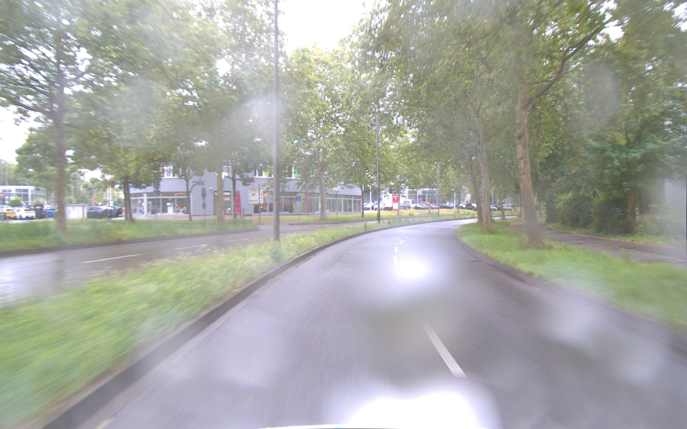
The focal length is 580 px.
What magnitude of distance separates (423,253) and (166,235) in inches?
515

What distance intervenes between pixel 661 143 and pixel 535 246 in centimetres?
1263

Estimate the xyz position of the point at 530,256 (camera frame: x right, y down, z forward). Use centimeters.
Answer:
(543, 129, 1731)

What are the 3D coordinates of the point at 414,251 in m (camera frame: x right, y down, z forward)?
(2.70, 1.61, 23.97)

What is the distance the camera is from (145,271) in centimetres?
1021

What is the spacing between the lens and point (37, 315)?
6.68 m

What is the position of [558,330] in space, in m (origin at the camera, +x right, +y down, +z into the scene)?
(2.91, 1.59, 8.01)

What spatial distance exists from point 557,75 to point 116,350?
19.2 meters

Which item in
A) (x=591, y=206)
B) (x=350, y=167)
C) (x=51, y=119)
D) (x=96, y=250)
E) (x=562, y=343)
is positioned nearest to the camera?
(x=562, y=343)

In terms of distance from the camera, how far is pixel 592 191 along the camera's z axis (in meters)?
38.6

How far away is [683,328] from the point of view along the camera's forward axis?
7515 mm

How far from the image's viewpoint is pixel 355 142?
62.5 metres

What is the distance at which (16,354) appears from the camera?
15.0 feet

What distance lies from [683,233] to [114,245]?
79.9 feet

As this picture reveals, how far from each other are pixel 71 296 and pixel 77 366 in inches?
149

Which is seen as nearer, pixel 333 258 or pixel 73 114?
pixel 333 258

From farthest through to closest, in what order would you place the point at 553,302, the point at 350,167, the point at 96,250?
the point at 350,167 > the point at 96,250 > the point at 553,302

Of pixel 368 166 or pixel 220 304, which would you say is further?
pixel 368 166

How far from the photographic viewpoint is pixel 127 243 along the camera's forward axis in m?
24.5

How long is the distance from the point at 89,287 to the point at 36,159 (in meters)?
48.7

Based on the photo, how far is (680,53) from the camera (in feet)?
33.7

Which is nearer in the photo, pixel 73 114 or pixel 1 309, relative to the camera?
pixel 1 309

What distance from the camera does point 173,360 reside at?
6.03 m
